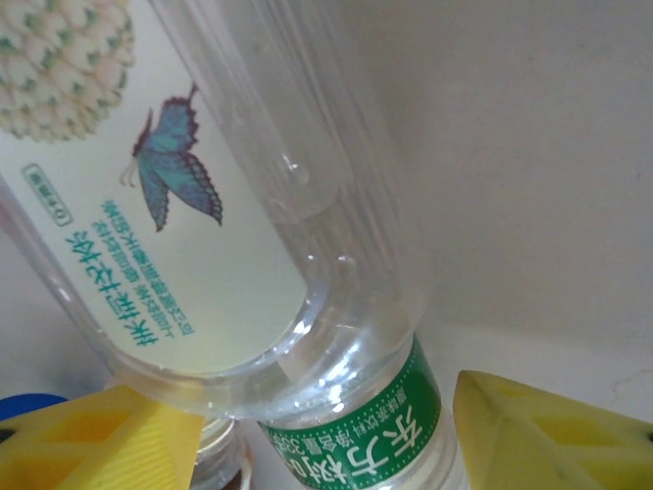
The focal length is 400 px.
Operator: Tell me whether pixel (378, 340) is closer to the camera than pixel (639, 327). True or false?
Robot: True.
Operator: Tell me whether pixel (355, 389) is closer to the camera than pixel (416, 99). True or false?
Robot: True.
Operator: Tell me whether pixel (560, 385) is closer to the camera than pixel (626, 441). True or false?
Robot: False.
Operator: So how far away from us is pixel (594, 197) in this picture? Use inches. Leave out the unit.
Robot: 3.8
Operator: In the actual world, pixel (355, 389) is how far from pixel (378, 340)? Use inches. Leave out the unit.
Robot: 0.4
